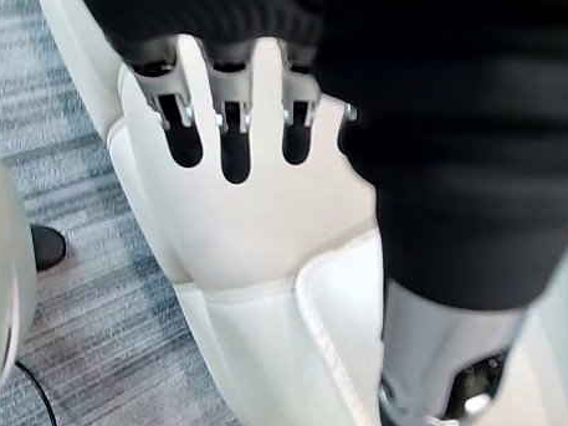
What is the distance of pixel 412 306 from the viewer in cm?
6.4

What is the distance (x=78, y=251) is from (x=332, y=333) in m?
0.47

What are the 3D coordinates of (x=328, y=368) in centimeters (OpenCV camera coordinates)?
(3.0, 10.4, 24.6)

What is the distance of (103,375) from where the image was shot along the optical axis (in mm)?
545

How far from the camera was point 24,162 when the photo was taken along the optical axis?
1.826ft

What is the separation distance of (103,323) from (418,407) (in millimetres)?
587

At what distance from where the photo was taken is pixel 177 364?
594mm

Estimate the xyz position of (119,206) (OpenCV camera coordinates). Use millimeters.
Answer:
(-264, -10, 601)

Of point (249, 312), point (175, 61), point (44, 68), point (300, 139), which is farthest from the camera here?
point (44, 68)

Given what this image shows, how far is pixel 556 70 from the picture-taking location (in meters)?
0.04

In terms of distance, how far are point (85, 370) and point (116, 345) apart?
0.05 meters

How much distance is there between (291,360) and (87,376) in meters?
0.42

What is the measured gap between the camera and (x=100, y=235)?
58.0 centimetres

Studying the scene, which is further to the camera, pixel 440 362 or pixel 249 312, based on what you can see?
pixel 249 312

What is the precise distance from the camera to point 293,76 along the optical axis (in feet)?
0.47

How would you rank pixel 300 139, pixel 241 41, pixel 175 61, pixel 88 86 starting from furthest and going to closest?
1. pixel 88 86
2. pixel 300 139
3. pixel 175 61
4. pixel 241 41

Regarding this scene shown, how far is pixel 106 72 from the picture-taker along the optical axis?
39.4 cm

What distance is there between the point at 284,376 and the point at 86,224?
1.419ft

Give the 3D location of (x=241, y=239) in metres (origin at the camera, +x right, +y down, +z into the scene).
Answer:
(-0.031, 0.019, 0.279)

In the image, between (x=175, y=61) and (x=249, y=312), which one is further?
(x=249, y=312)

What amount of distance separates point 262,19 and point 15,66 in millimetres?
682

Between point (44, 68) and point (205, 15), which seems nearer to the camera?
point (205, 15)

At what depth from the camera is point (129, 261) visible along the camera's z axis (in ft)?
1.94
